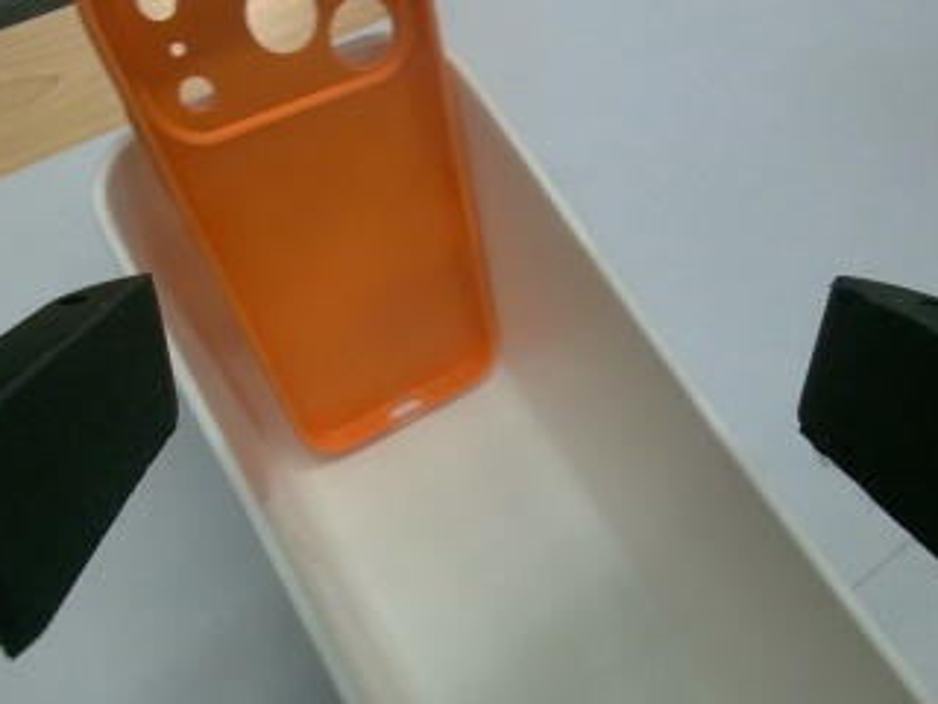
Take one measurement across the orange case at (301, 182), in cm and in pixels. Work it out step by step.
True size ~ 7.5 cm
Endpoints: (194, 235), (453, 109)
Apparent size = sqrt((453 - 194)**2 + (235 - 109)**2) = 288 px
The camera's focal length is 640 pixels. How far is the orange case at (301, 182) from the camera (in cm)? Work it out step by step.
Distance from the camera = focal length * true size / apparent size = 640 * 7.5 / 288 = 16.7 cm
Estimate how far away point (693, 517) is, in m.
0.164
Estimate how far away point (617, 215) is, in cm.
26.2
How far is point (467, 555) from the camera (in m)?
0.210
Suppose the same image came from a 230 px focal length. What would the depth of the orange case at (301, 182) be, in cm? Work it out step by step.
Distance from the camera = focal length * true size / apparent size = 230 * 7.5 / 288 = 6.0 cm
